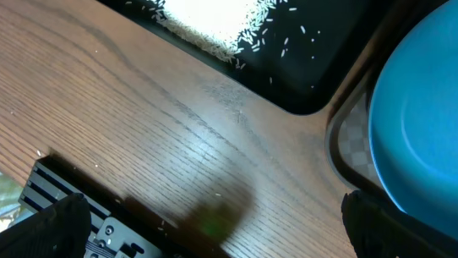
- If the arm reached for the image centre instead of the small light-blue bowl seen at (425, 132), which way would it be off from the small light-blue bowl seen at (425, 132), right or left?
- Left
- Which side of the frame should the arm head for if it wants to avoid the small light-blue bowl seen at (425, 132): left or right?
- Left
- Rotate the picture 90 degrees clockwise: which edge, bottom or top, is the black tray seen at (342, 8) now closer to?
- Bottom
